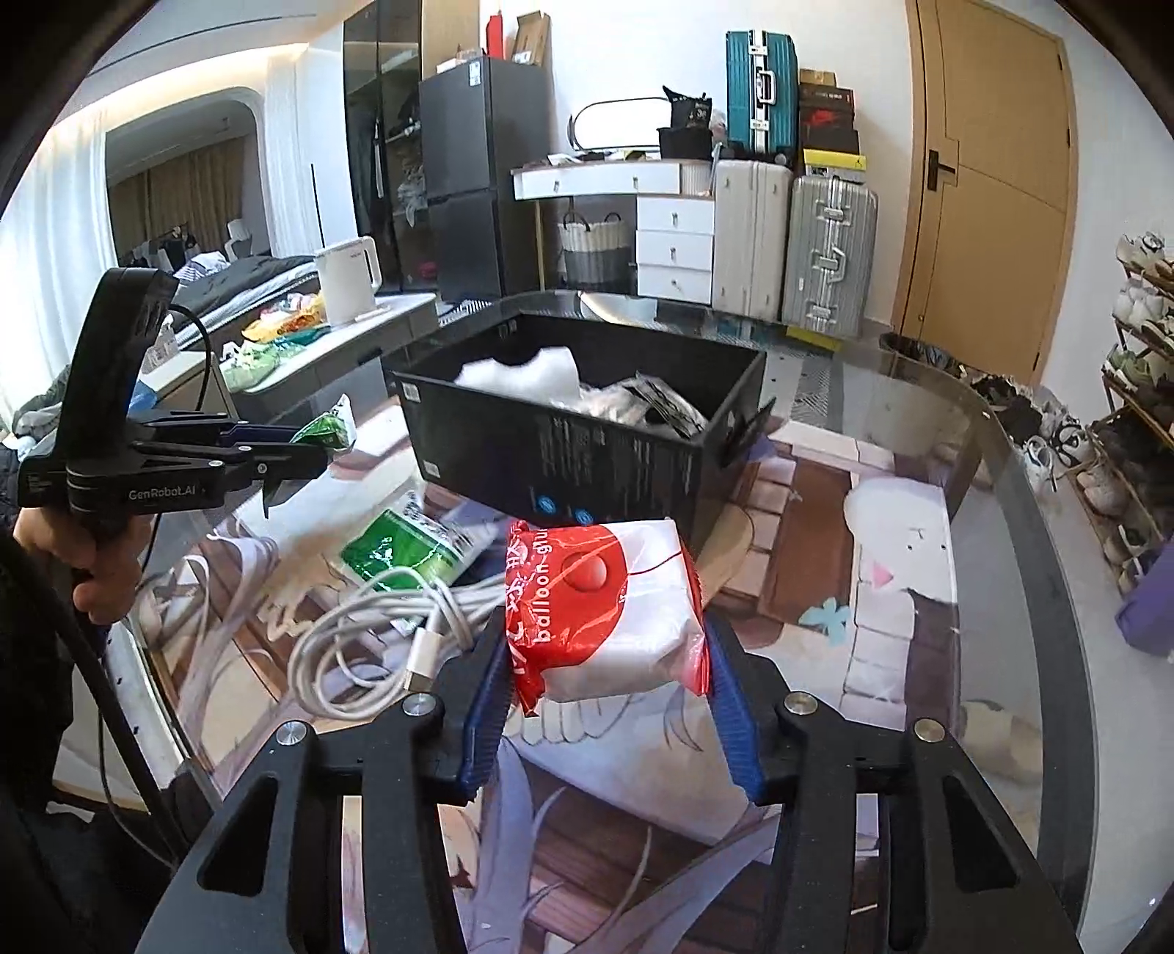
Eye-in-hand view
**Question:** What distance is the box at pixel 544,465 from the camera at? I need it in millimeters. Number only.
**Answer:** 202

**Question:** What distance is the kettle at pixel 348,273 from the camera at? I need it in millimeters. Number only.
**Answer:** 900

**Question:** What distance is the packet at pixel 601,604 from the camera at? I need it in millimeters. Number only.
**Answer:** 110

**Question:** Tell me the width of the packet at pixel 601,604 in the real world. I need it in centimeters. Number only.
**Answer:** 4.9

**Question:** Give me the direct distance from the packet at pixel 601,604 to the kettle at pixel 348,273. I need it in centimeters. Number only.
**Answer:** 121.0

